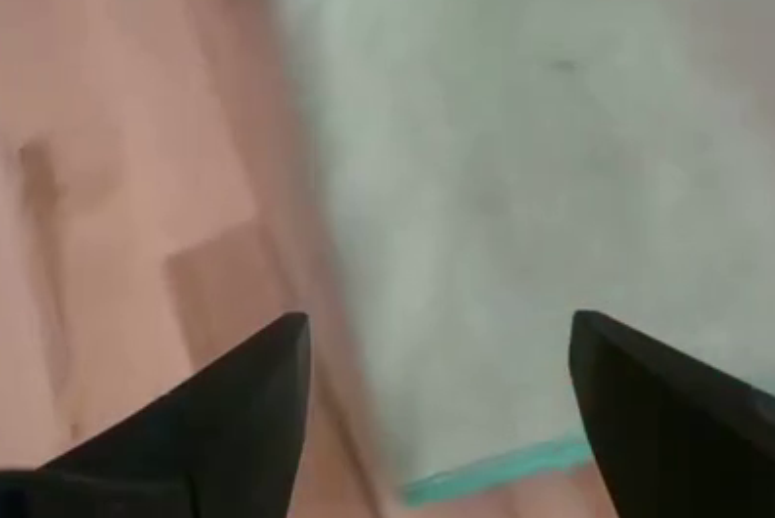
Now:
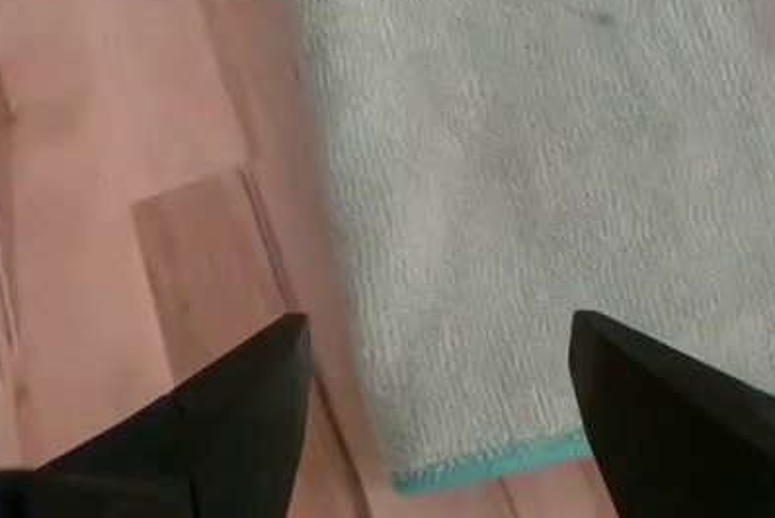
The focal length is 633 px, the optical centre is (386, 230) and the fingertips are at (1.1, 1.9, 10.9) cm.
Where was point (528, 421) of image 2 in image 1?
[525, 429]
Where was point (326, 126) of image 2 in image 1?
[326, 175]
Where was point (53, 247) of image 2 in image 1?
[98, 300]
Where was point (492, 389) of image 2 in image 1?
[489, 401]
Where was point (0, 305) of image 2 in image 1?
[55, 352]
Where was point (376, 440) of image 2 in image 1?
[386, 453]
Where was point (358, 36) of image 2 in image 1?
[351, 98]
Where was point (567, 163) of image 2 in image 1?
[544, 193]
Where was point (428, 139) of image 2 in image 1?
[419, 183]
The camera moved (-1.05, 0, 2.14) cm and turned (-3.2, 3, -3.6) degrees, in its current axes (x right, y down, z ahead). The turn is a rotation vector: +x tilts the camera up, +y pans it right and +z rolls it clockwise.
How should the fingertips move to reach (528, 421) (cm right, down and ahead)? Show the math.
Match in image 1: (525, 429)
Lens distortion: small
With the camera's turn undone = (525, 429) rotated by (3.2, -3, 3.6) degrees = (477, 396)
Shift in x = 477 - 528 = -51 px
Pixels from centre = 477 - 386 = 91 px
Depth = (focal length * move right - pixels from centre * move ahead) / shift = (633 * (-1.05) - 91 * 2.14) / (-51) = (-664.65 - 194.74) / (-51) = -859.39 / (-51) = 16.9 cm
Right of the camera = (x - centre x) * depth / focal length = (528 - 386) * 16.9 / 633 = 3.8 cm
Down from the camera = (y - centre y) * depth / focal length = (421 - 230) * 16.9 / 633 = 5.1 cm
From the fingertips = (right, down, depth) - fingertips = (3.8, 5.1, 16.9) - (1.1, 1.9, 10.9) = (2.7, 3.2, 6.0) cm
Is that point where the fingertips would close? no
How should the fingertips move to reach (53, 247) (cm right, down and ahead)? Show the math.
Match in image 1: (98, 300)
Lens distortion: small
With the camera's turn undone = (98, 300) rotated by (3.2, -3, 3.6) degrees = (55, 246)
Shift in x = 55 - 53 = 2 px, too small to triangulate
Estimated depth ≈ 18.9 cm
Right of the camera = (x - centre x) * depth / focal length = (53 - 386) * 18.9 / 633 = -9.9 cm
Down from the camera = (y - centre y) * depth / focal length = (247 - 230) * 18.9 / 633 = 0.5 cm
From the fingertips = (right, down, depth) - fingertips = (-9.9, 0.5, 18.9) - (1.1, 1.9, 10.9) = (-11.0, -1.4, 8.0) cm
Is that point where the fingertips would close? no
